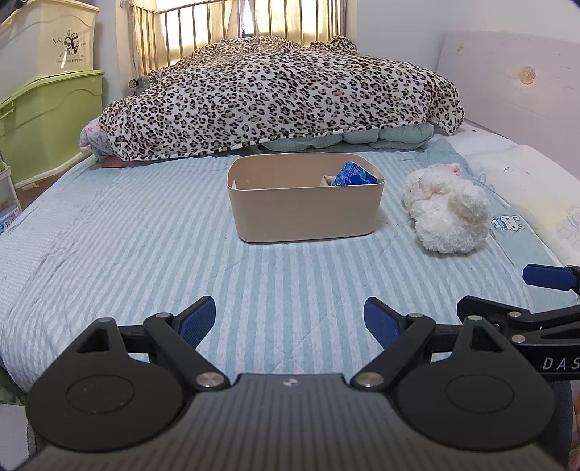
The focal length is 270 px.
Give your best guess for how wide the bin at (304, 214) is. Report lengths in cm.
27.1 cm or so.

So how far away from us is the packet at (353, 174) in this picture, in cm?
The camera is 50.8 cm from the packet at (353, 174).

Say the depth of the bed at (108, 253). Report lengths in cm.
Roughly 47.4 cm.

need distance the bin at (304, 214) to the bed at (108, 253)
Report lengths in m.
Around 0.411 m, point to point.

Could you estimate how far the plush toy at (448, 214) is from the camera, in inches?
Depth: 17.7 in.

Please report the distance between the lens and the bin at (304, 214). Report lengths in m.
Looks like 0.470 m.

